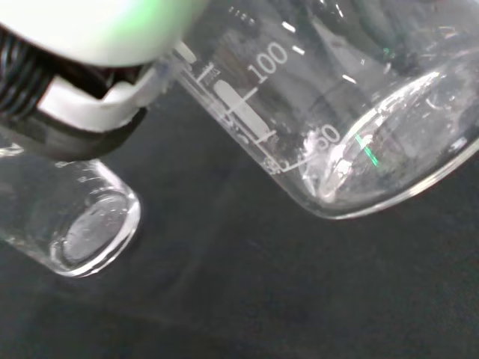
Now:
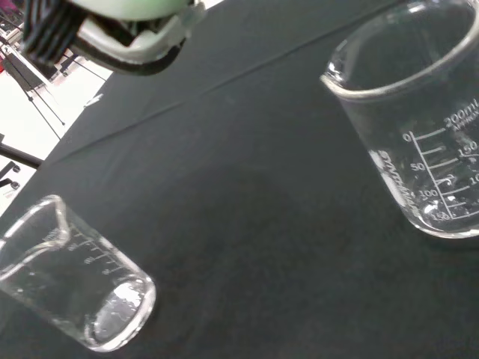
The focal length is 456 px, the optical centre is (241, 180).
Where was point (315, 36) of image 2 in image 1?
out of view
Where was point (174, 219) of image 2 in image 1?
[172, 119]
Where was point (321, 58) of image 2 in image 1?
out of view
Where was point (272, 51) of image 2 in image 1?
out of view
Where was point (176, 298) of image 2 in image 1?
[165, 225]
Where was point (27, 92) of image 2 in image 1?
out of view
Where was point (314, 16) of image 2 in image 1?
out of view
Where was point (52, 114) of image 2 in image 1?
out of view
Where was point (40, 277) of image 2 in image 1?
out of view
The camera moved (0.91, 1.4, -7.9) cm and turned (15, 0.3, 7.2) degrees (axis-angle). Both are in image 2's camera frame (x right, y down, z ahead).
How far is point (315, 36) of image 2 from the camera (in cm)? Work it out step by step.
Match in image 1: out of view, so can't triangulate
Depth by eye ~ 51.5 cm
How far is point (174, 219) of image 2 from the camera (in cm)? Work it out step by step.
Match in image 1: (172, 119)
Lens distortion: small
Corrected for the turn = (172, 119) rotated by (-15, -0.3, -7.2) degrees = (170, 248)
Parallax in y = 248 - 219 = 29 px
Pixels from centre = 248 - 180 = 68 px
Depth = (focal length * move down - pixels from centre * move ahead) / parallax = (456 * 1.4 - 68 * (-7.9)) / 29 = (638.4 - (-537.2)) / 29 = 1175.6 / 29 = 40.5 cm
